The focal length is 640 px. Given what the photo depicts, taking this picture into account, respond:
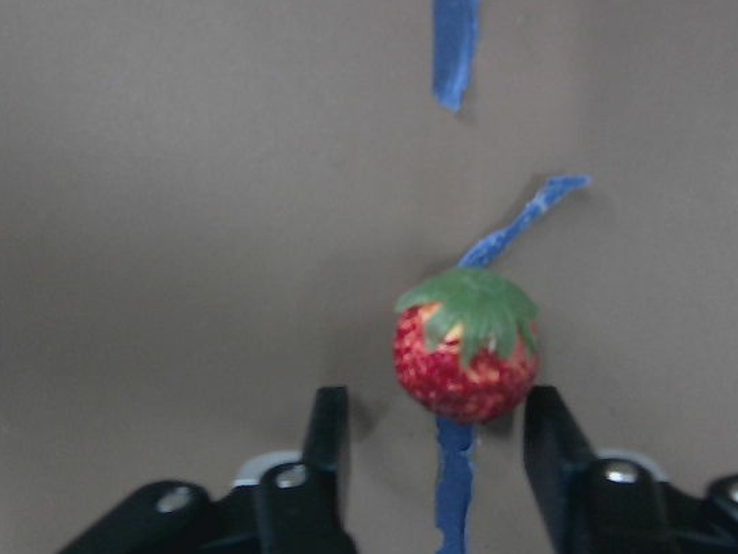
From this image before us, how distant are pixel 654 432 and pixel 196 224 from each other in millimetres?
123

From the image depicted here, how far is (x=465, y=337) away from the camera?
0.123 meters

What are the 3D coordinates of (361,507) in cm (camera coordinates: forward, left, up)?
(16.5, 0.2, -6.0)

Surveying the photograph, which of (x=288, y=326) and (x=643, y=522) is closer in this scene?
(x=643, y=522)

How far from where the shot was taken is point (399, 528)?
0.549 feet

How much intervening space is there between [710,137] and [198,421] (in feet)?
0.442

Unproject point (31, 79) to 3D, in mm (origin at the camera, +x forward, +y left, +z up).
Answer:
(132, 69, 40)

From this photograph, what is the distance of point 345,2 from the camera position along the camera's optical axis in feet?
0.417

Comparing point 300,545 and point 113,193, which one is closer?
point 300,545

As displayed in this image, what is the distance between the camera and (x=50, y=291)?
14.6 cm

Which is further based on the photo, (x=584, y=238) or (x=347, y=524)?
(x=347, y=524)

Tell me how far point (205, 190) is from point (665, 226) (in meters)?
0.103

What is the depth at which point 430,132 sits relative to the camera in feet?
0.444

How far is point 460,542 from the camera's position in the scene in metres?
0.169

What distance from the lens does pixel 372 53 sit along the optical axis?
0.130 meters

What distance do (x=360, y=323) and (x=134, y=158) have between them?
0.061m

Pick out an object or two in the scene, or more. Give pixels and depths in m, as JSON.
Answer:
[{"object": "strawberry", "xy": [467, 351], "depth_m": 0.123}]

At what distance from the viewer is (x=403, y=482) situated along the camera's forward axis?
163 mm
